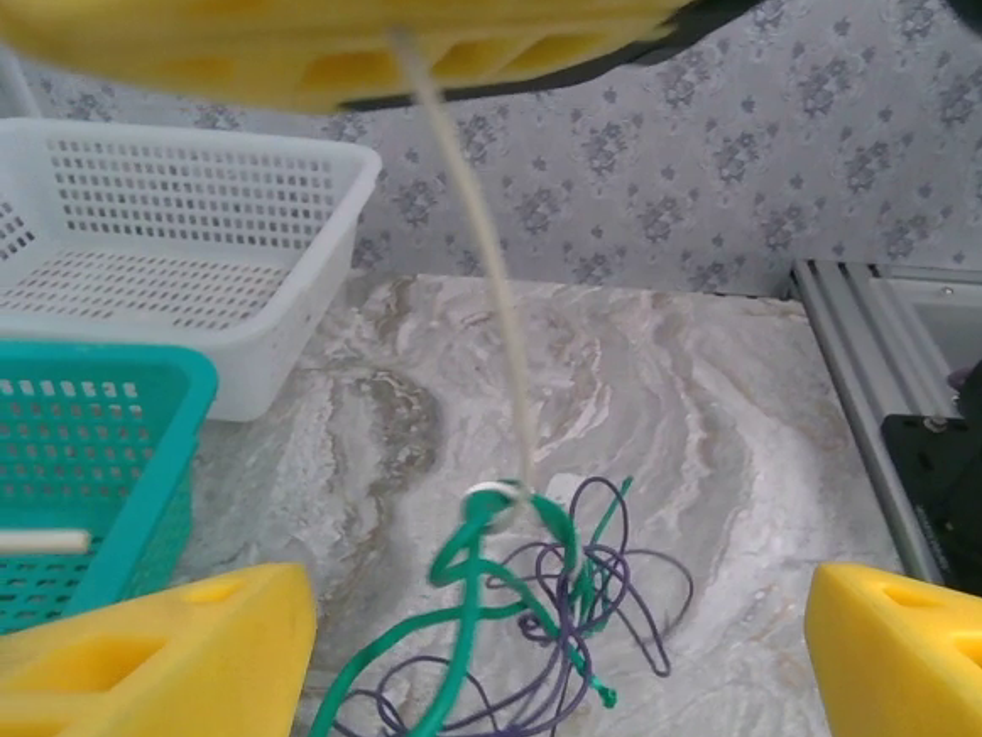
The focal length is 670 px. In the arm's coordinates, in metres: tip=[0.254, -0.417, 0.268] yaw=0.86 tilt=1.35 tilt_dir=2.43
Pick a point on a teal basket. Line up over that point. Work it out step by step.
Teal basket: at (98, 420)
Going straight down, the gripper lands at: (558, 602)
Offset right in the picture ≈ -0.243 m
Offset up in the picture ≈ 0.201 m
Picture right, in the arm's axes = (cos(yaw), sin(yaw)) = (cos(0.86), sin(0.86)) = (0.652, 0.758)
Picture up, in the arm's axes = (-sin(yaw), cos(yaw)) = (-0.758, 0.652)
Move = offset right × picture right + offset up × picture up = -0.243 × (0.652, 0.758) + 0.201 × (-0.758, 0.652) = (-0.311, -0.053) m
Goal = tip + move = (0.254, -0.417) + (-0.311, -0.053) = (-0.057, -0.470) m
Length of the move = √((-0.311)² + (-0.053)²) = 0.315 m
Lined up already (within 0.02 m)? 0.315 ≥ 0.02, so no
